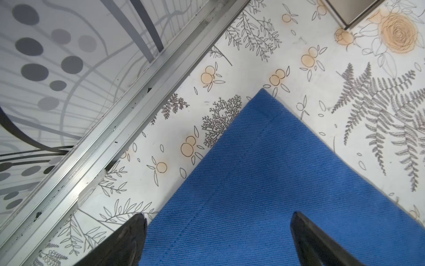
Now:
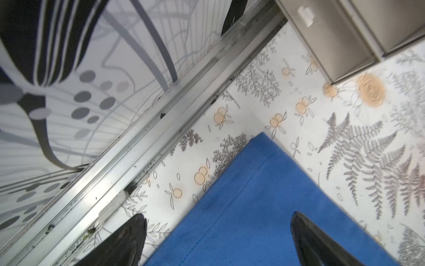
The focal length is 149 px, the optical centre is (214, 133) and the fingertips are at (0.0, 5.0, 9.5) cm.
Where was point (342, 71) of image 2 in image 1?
[356, 11]
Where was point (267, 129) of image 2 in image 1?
[267, 88]
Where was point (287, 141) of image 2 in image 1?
[292, 102]
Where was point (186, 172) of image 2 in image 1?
[171, 143]
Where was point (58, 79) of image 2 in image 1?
out of view
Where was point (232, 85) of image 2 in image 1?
[221, 39]
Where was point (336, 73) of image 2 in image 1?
[350, 14]
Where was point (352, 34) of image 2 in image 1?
out of view
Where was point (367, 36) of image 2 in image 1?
out of view
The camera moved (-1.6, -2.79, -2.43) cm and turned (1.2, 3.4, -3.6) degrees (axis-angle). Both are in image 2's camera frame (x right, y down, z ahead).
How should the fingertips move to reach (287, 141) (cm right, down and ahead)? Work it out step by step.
Match in image 1: (292, 102)
Lens distortion: small
With the camera's turn undone = (292, 102) rotated by (-1.2, -3.4, 3.6) degrees = (282, 111)
Disparity in y = 111 - 141 = -30 px
Pixels from centre = 111 - 133 = -22 px
Depth = (focal length · move down - pixels from centre · move ahead) / disparity = (149 · (-2.79) - (-22) · (-2.43)) / (-30) = (-415.71 - 53.46) / (-30) = -469.17 / (-30) = 15.6 cm
Right of the camera = (x - centre x) · depth / focal length = (287 - 214) · 15.6 / 149 = 7.6 cm
Down from the camera = (y - centre y) · depth / focal length = (141 - 133) · 15.6 / 149 = 0.8 cm
From the fingertips = (right, down, depth) - fingertips = (7.6, 0.8, 15.6) - (0.0, 5.0, 9.5) = (7.6, -4.2, 6.1) cm
If I closed now, would that point be between the fingertips? no
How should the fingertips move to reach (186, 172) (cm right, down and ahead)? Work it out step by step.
Match in image 1: (171, 143)
Lens distortion: small, but non-square pixels can throw off triangulation
Estimated depth ≈ 14.7 cm
Right of the camera ≈ -2.8 cm
Down from the camera ≈ 3.6 cm
From the fingertips = (right, down, depth) - fingertips = (-2.8, 3.6, 14.7) - (0.0, 5.0, 9.5) = (-2.8, -1.4, 5.2) cm
If I closed now, would that point be between the fingertips? no
